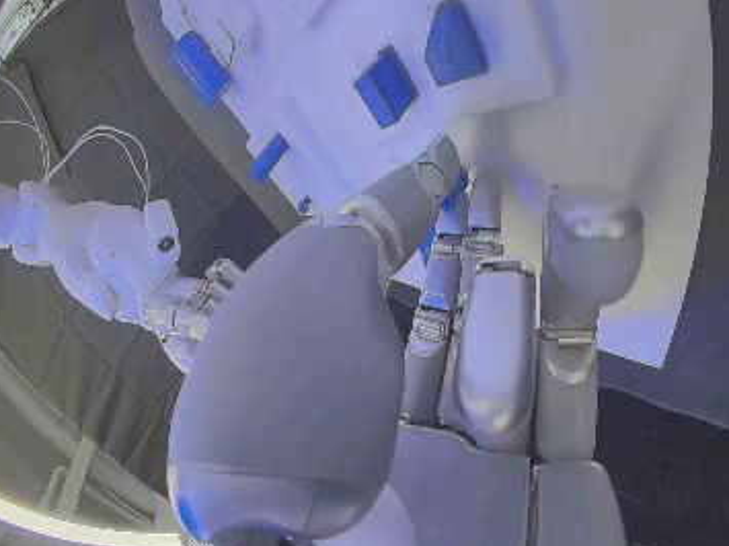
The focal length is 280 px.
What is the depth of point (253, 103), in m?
0.25
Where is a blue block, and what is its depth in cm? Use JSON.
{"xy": [454, 54], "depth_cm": 7.6}
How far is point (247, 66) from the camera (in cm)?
20.4
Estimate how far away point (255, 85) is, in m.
0.22
